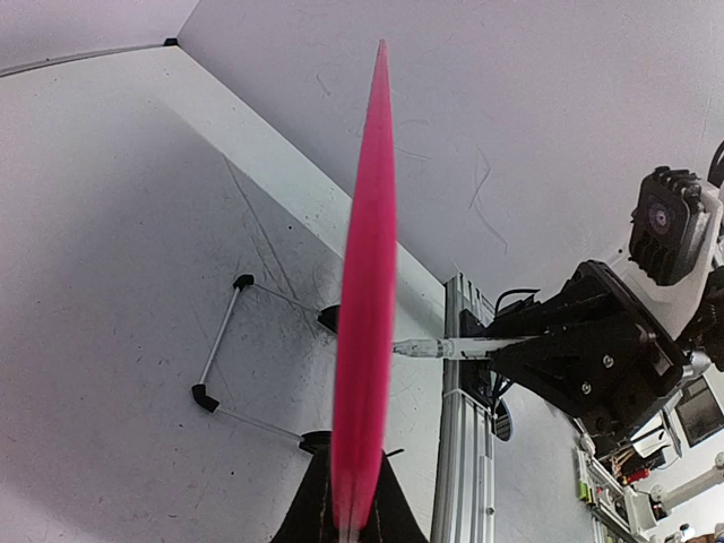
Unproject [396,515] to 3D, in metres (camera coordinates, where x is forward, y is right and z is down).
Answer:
(0.062, 0.008, 0.047)

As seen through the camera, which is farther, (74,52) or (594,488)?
(594,488)

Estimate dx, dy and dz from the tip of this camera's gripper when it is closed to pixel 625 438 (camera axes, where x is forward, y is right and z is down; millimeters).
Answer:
(73, 155, 48)

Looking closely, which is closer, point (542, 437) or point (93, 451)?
point (93, 451)

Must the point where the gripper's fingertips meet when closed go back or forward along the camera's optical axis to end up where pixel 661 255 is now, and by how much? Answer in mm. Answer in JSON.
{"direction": "forward", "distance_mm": 54}

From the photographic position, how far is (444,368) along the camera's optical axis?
1.881 ft

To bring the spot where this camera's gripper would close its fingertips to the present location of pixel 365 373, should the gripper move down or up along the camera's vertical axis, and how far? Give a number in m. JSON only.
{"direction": "up", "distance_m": 0.035}

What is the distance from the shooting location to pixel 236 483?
25.6 cm

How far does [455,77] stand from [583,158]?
0.273m

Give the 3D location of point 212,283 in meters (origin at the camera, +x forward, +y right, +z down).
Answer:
(0.362, -0.138, 0.019)

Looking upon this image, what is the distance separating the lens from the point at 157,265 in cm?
32.8

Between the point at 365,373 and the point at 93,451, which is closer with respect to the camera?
the point at 365,373

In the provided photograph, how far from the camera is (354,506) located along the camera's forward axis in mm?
60

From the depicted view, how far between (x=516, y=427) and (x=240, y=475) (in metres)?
0.529

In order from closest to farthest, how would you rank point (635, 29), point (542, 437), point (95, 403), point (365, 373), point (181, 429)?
1. point (365, 373)
2. point (95, 403)
3. point (181, 429)
4. point (635, 29)
5. point (542, 437)

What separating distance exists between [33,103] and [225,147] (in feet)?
0.912

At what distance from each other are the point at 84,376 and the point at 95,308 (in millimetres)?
59

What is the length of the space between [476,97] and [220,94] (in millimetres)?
440

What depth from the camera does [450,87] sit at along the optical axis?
0.592 meters

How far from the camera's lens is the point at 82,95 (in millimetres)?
365

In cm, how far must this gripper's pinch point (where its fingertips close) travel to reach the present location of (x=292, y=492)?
24.1

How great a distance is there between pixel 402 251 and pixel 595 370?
1.793 feet

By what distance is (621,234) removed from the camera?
63.6cm

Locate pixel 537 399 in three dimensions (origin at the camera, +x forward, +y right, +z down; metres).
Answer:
(0.746, 0.408, 0.298)

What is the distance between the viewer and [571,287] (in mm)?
193

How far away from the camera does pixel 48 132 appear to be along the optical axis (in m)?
0.303

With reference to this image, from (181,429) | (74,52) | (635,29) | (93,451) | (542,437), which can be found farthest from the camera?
(542,437)
